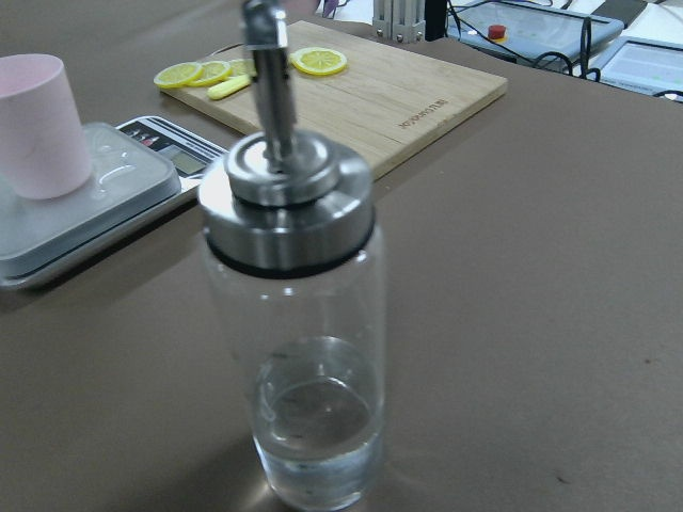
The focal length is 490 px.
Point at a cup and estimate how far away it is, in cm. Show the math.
Pixel: (44, 148)
Endpoints: (45, 54), (45, 197)
Span in the image = 197 - 54 = 143 px
Physical span: about 10.1 cm
Distance from the camera = focal length * physical span / span in the image = 490 * 10.1 / 143 = 34.6 cm
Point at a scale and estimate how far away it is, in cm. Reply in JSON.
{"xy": [147, 175], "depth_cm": 38.5}
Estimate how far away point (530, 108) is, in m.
0.508
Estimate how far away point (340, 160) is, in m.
0.145
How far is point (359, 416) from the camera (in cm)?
18.9
